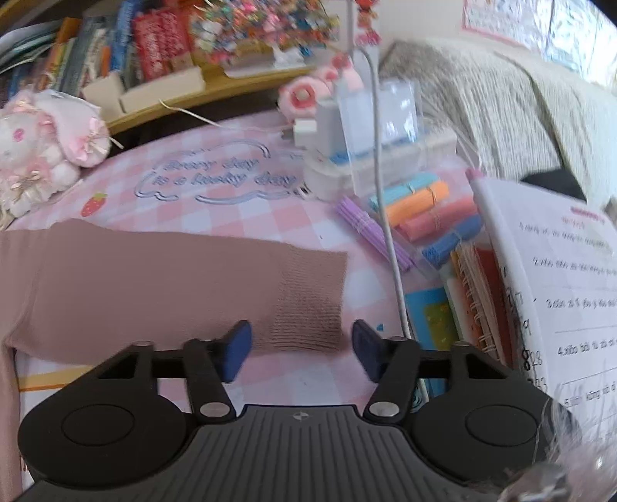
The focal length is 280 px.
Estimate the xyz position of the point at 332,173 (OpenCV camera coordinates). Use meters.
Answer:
(0.027, -0.066, 0.218)

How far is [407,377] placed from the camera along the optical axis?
69 millimetres

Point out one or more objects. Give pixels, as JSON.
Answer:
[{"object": "open spiral workbook", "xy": [558, 278]}]

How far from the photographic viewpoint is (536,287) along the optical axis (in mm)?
109

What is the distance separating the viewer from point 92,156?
0.291m

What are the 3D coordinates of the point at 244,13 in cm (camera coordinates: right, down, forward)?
(-7.0, -32.2, 27.3)

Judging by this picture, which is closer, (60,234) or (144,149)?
(60,234)

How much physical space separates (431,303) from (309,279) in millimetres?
83

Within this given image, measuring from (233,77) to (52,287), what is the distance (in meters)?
0.353

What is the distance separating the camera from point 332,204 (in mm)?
236

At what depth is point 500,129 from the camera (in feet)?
1.561

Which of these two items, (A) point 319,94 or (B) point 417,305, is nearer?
(B) point 417,305

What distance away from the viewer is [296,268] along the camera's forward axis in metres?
0.196

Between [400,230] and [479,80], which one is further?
[479,80]

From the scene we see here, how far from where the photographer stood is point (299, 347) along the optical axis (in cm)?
16.6

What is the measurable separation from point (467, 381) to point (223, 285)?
16.1 cm

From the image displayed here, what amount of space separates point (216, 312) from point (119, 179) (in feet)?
0.792

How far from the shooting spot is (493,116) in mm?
462
